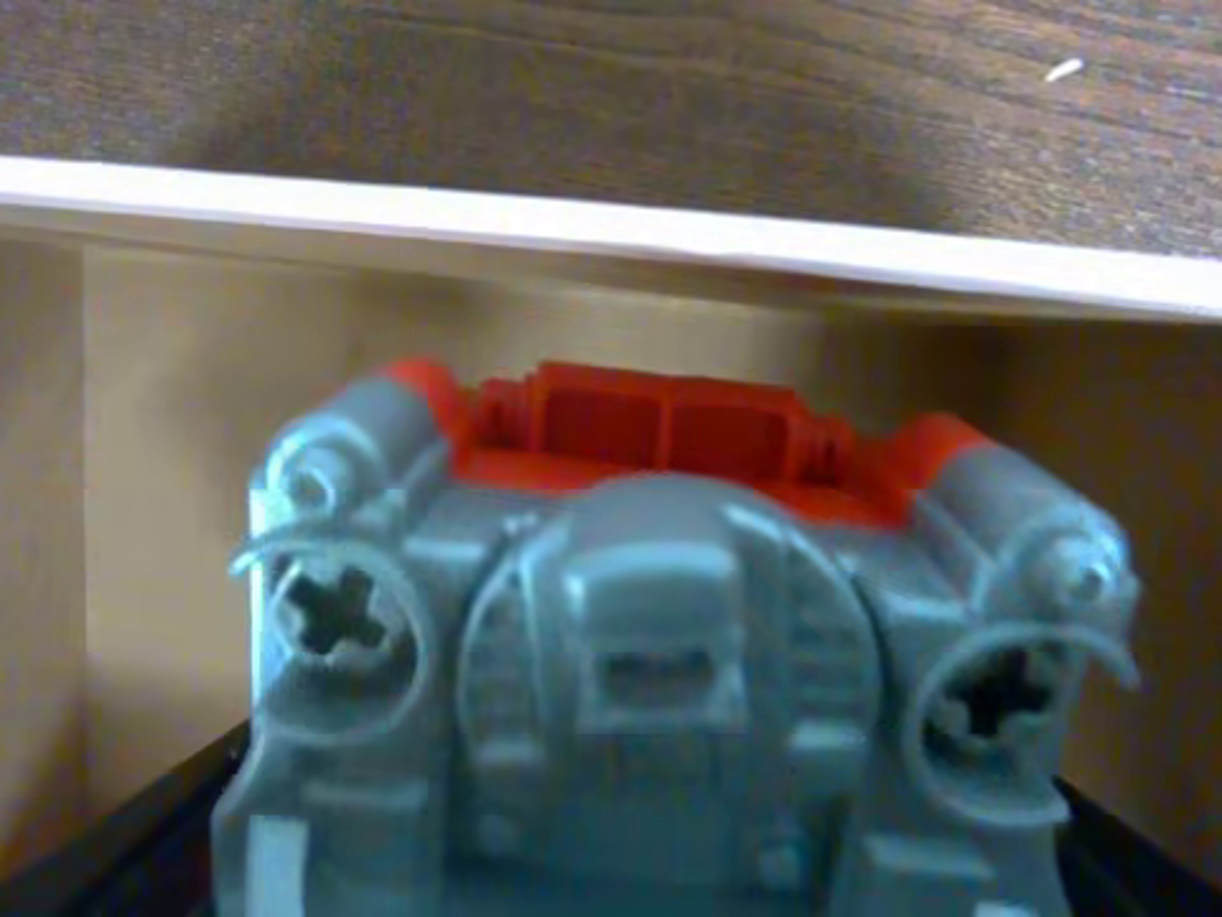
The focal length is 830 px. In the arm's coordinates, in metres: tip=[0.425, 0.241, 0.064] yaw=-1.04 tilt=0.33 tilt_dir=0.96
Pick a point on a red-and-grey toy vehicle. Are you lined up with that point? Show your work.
Red-and-grey toy vehicle: pixel (683, 635)
Spot straight below the gripper: (581, 759)
Offset right in the picture ≈ 0.012 m
Offset up in the picture ≈ 0.024 m
Picture right, in the arm's axes = (cos(yaw), sin(yaw)) = (cos(-1.04), sin(-1.04)) = (0.506, -0.862)
Picture up, in the arm's axes = (-sin(yaw), cos(yaw)) = (0.862, 0.506)
Move = offset right × picture right + offset up × picture up = 0.012 × (0.506, -0.862) + 0.024 × (0.862, 0.506) = (0.027, 0.002) m
Goal = tip + move = (0.425, 0.241) + (0.027, 0.002) = (0.452, 0.243) m
Length of the move = √(0.027² + 0.002²) = 0.027 m
Lined up (within 0.02 m)? 0.027 ≥ 0.02, so no
